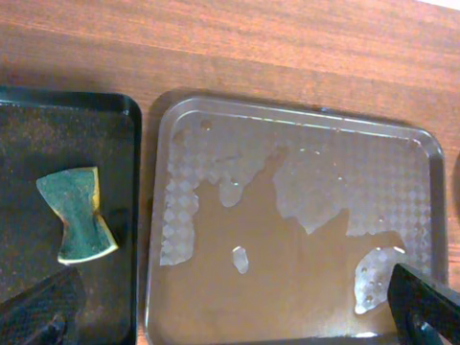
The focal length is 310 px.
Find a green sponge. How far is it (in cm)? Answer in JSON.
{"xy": [68, 188], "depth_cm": 30.6}
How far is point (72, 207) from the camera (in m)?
0.31
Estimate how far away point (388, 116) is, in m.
0.46
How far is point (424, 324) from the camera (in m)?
0.08
